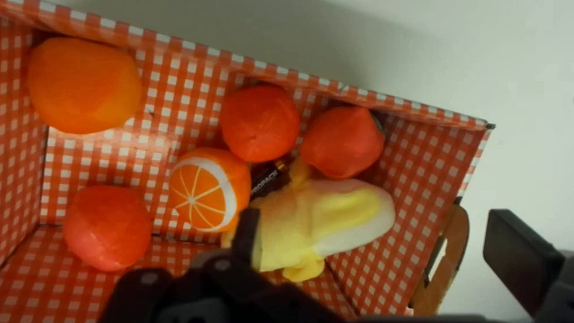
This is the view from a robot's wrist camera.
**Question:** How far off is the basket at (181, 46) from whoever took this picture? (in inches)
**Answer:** 6.9 inches

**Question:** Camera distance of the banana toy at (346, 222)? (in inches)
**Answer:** 9.9 inches

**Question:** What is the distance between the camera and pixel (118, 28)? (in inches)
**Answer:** 6.6 inches

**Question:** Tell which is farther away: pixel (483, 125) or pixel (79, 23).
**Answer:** Pixel (483, 125)

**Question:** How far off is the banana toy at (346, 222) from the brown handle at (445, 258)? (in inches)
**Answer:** 2.4 inches

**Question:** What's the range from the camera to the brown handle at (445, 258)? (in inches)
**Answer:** 9.4 inches

